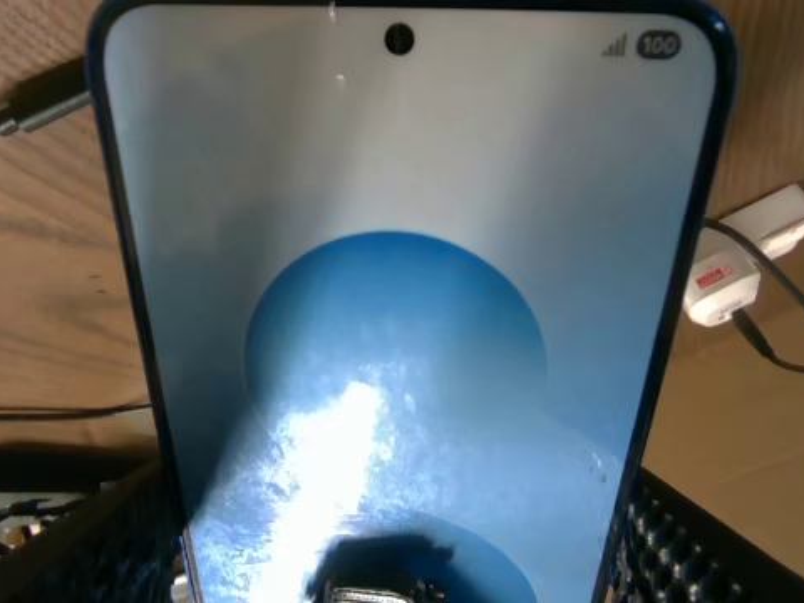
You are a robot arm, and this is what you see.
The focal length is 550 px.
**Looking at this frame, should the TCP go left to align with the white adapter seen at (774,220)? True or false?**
False

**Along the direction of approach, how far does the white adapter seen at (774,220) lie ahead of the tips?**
289 mm from the fingertips.

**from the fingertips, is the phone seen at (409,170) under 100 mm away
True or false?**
True

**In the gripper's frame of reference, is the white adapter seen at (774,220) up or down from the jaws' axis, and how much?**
Shift 41 mm down.

